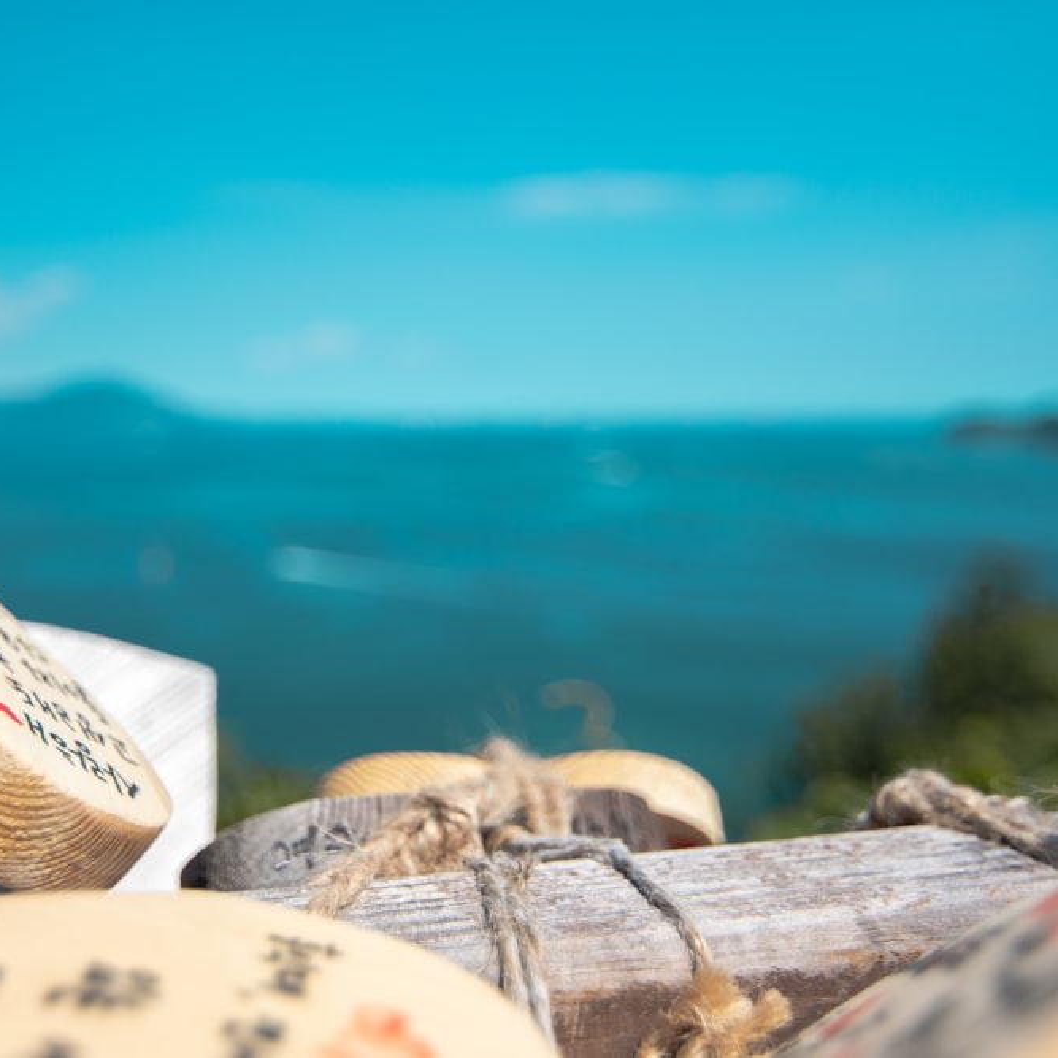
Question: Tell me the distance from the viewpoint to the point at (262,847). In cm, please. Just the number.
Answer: 24.5

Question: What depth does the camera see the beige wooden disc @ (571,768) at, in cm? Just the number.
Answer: 31.6

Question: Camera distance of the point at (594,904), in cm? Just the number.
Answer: 21.2

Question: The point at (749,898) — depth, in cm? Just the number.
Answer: 21.7

